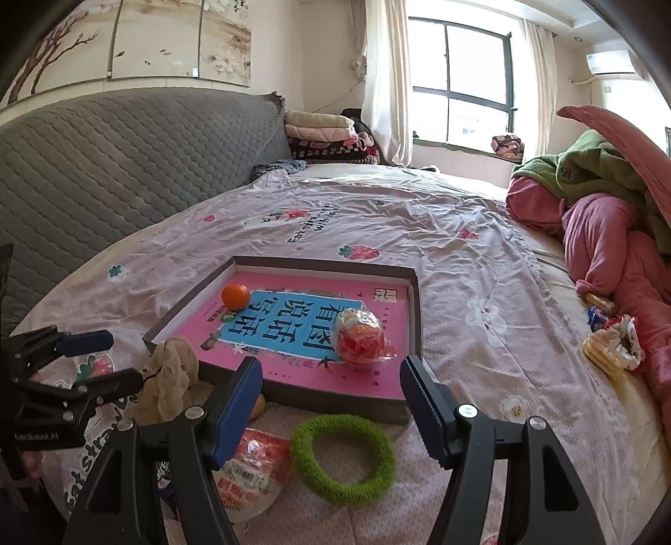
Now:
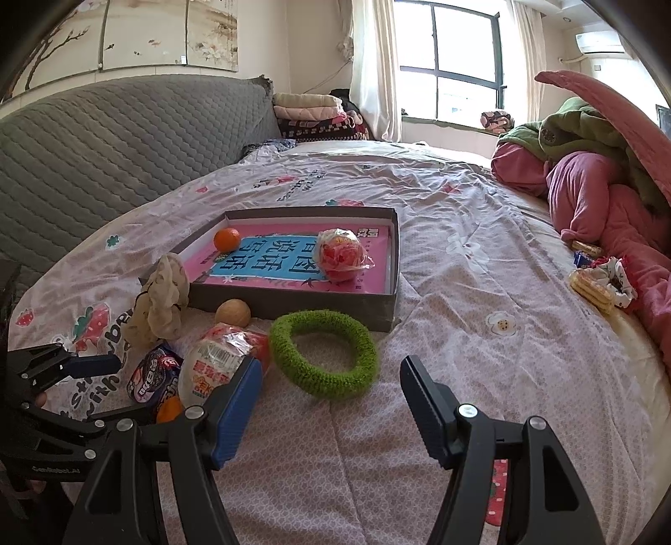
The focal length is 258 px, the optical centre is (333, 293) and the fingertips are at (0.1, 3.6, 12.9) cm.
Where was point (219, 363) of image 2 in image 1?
[245, 483]
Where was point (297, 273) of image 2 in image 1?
[312, 348]
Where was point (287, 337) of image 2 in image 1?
[310, 454]
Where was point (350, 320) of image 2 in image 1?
[371, 427]
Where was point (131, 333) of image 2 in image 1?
[140, 414]
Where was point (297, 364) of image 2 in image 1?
[320, 484]
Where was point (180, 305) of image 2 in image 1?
[190, 387]
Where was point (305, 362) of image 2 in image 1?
[328, 480]
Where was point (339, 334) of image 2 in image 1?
[359, 437]
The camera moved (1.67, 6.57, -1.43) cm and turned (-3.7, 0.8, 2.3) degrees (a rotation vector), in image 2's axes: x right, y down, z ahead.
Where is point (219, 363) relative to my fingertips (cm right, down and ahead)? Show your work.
In image 1: (245, 483)
Lens distortion: too large to triangulate
Depth ≈ 13.4 cm
Right of the camera ≈ -6.5 cm
Down from the camera ≈ 4.0 cm
Offset = (right, down, depth) - fingertips = (-6.5, 4.0, 13.4) - (0.1, 3.6, 12.9) = (-6.6, 0.4, 0.5) cm
If I closed now, would that point be between the fingertips? no
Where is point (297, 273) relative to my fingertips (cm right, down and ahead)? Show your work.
In image 1: (312, 348)
Lens distortion: small
Corrected for the turn = (312, 348) rotated by (3.7, -0.8, -2.3) degrees = (311, 332)
Parallax in y = 332 - 273 = 59 px
Pixels from centre = 332 - 293 = 39 px
Depth = (focal length * move down - pixels from centre * move ahead) / parallax = (258 * 6.57 - 39 * (-1.43)) / 59 = (1695.06 - (-55.77)) / 59 = 1750.83 / 59 = 29.7 cm
Right of the camera = (x - centre x) * depth / focal length = (297 - 333) * 29.7 / 258 = -4.1 cm
Down from the camera = (y - centre y) * depth / focal length = (273 - 293) * 29.7 / 258 = -2.3 cm
Offset = (right, down, depth) - fingertips = (-4.1, -2.3, 29.7) - (0.1, 3.6, 12.9) = (-4.2, -5.9, 16.8) cm
If I closed now, would that point be between the fingertips? no
